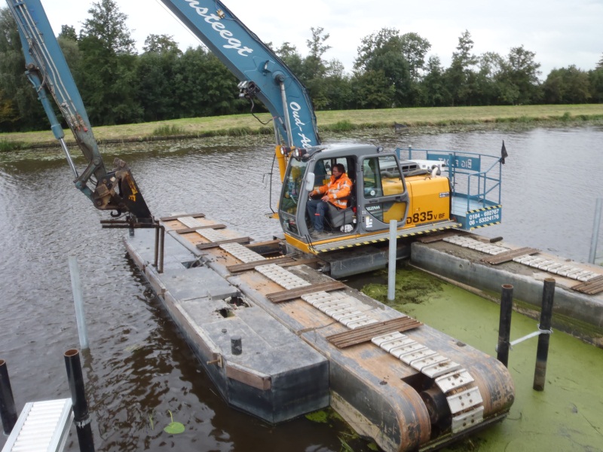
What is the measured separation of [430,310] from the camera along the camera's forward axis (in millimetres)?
8445

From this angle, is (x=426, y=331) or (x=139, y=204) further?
(x=139, y=204)

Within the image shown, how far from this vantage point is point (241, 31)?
970cm

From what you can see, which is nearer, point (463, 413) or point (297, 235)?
point (463, 413)

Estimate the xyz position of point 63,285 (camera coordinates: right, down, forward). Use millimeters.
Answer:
(-4756, 1183, 10297)

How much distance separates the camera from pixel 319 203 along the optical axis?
9016 millimetres

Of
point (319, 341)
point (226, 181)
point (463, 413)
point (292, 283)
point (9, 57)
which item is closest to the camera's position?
point (463, 413)

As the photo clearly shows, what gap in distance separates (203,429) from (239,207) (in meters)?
11.1

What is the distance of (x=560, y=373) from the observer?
650 cm

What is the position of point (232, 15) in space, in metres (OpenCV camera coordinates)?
(-1.28, -3.90, 9.52)

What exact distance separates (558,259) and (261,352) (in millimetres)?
5553

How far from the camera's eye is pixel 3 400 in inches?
178

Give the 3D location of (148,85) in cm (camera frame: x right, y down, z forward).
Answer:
(-1519, -1392, 5100)

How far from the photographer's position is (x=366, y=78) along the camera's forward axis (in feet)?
200

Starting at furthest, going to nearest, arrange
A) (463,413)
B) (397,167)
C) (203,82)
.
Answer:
1. (203,82)
2. (397,167)
3. (463,413)

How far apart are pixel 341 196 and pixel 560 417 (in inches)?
186

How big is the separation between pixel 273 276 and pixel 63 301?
419 cm

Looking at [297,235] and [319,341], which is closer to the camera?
[319,341]

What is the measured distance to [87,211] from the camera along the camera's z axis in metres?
16.2

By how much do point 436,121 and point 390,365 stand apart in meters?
40.2

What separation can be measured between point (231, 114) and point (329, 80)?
1294 cm

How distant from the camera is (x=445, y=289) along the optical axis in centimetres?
925

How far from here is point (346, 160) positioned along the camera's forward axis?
9.28 meters
